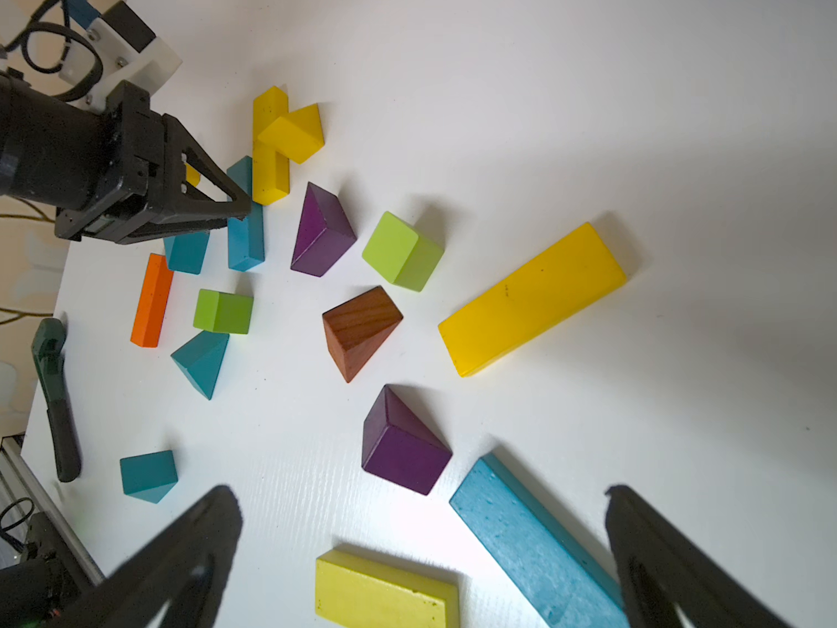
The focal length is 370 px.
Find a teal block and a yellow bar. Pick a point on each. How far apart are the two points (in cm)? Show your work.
Teal block: at (575, 596), depth ≈ 15.4 cm
Yellow bar: at (571, 273), depth ≈ 17.2 cm
Gap in the image plane ≈ 12.6 cm
Depth gap = 17.2 - 15.4 = 1.8 cm
Distance = √(gap in the image plane² + depth gap²) = √(12.6² + 1.8²) = 12.7 cm
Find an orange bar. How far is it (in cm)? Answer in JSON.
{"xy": [158, 275], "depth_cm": 37.4}
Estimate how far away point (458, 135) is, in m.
0.230
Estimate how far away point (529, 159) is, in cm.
20.5
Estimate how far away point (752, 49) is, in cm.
16.1
